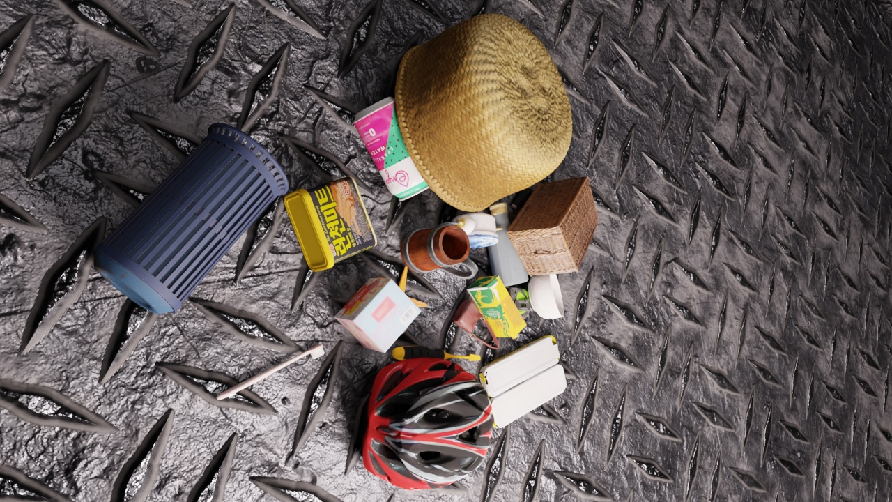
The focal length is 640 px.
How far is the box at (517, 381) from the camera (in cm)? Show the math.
Edge pixels: (490, 402), (563, 366)
Real size across the line of sight ≈ 16.2 cm
Size in pixels = √((563 - 490)² + (402 - 366)²) = 81 px
Distance from the camera = focal length · real size / size in pixels = 640 · 16.2 / 81 = 128.0 cm
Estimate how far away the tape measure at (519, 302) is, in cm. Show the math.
Edge pixels: (510, 286), (527, 317)
Real size across the line of sight ≈ 6.9 cm
Size in pixels = √((527 - 510)² + (317 - 286)²) = 35 px
Distance from the camera = focal length · real size / size in pixels = 640 · 6.9 / 35 = 126.2 cm
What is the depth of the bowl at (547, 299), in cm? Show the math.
Edge pixels: (546, 275), (547, 319)
Real size across the line of sight ≈ 8.9 cm
Size in pixels = √((547 - 546)² + (319 - 275)²) = 44 px
Distance from the camera = focal length · real size / size in pixels = 640 · 8.9 / 44 = 129.5 cm
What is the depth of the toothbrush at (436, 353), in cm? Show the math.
Edge pixels: (391, 354), (480, 355)
Real size across the line of sight ≈ 16.0 cm
Size in pixels = √((480 - 391)² + (355 - 354)²) = 89 px
Distance from the camera = focal length · real size / size in pixels = 640 · 16.0 / 89 = 115.1 cm
